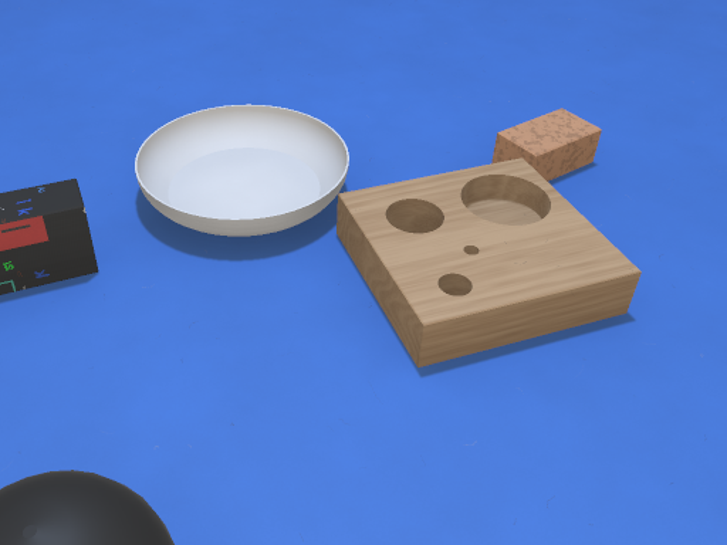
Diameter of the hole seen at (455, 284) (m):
0.014m
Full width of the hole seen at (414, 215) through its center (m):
0.027m
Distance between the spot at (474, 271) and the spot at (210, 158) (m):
0.178m
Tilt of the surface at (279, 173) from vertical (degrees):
90°
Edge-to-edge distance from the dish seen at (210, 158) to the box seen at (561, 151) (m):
0.085m
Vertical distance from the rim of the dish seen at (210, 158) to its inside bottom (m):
0.020m
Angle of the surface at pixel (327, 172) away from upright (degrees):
52°
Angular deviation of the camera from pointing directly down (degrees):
49°
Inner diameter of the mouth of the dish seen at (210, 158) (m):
0.109m
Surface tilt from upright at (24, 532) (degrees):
86°
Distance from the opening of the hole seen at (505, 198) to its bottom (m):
0.014m
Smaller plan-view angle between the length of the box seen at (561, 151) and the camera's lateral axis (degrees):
36°
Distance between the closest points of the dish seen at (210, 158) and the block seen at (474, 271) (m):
0.006m
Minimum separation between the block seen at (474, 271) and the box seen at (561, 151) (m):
0.010m
